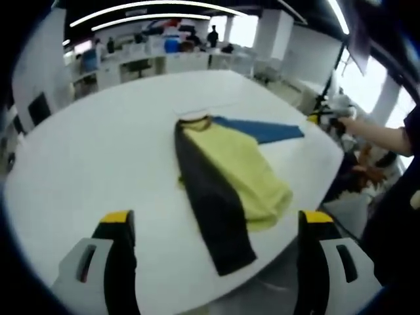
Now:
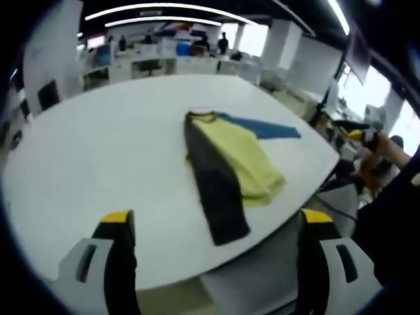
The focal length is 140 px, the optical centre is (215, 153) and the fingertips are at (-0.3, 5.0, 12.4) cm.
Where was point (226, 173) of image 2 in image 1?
[226, 195]
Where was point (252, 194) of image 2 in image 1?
[257, 217]
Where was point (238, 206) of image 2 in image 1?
[242, 231]
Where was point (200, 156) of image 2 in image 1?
[195, 176]
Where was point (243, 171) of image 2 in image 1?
[245, 190]
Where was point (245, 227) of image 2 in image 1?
[250, 254]
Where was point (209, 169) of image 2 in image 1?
[205, 192]
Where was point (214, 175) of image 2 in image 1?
[212, 198]
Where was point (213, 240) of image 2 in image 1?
[216, 269]
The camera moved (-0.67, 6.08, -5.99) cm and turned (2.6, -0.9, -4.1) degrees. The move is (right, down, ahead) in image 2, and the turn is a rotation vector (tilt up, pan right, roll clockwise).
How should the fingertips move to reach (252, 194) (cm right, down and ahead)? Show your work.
Match in image 1: (257, 217)
Lens distortion: too large to triangulate
Estimated depth ≈ 33.8 cm
Right of the camera ≈ 9.4 cm
Down from the camera ≈ 10.4 cm
Offset = (right, down, depth) - fingertips = (9.4, 10.4, 33.8) - (-0.3, 5.0, 12.4) = (9.7, 5.4, 21.4) cm
Would the fingertips close on that exact spot? no
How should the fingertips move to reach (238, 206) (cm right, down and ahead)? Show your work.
Match in image 1: (242, 231)
Lens distortion: too large to triangulate
Estimated depth ≈ 31.8 cm
Right of the camera ≈ 5.6 cm
Down from the camera ≈ 12.7 cm
Offset = (right, down, depth) - fingertips = (5.6, 12.7, 31.8) - (-0.3, 5.0, 12.4) = (5.9, 7.7, 19.4) cm
Would the fingertips close on that exact spot? no
